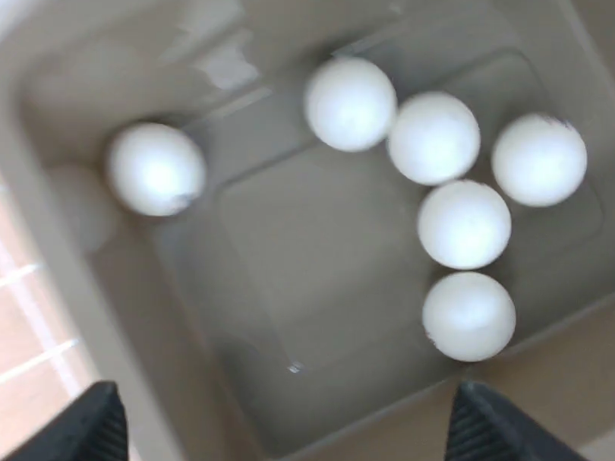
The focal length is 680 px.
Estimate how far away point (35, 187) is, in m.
0.237
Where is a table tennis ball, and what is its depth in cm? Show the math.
Location: (540, 147)
Opposite edges: (495, 146), (583, 176)
Size in the image = √((583 − 495)² + (176 − 146)²) = 93 px
Real size ≈ 4.0 cm
Depth = focal length × real size / size in the image = 680 × 4.0 / 93 = 29.2 cm
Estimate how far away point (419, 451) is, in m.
0.292
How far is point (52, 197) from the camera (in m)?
0.237
